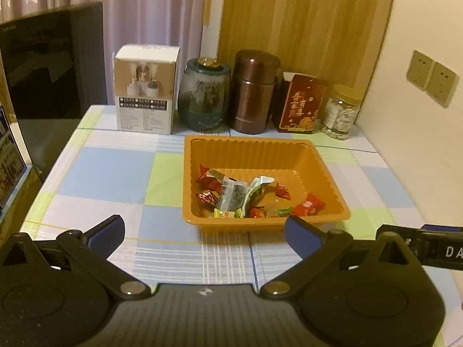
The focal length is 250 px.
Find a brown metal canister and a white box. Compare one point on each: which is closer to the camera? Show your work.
Brown metal canister: at (256, 70), depth ≈ 52.4 cm
White box: at (144, 70), depth ≈ 47.4 cm
Depths: 47.4 < 52.4
Closer: white box
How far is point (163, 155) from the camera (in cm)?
51.8
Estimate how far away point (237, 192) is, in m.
0.41
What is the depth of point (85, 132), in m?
0.55
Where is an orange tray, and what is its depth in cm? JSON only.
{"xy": [293, 162], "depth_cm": 50.9}
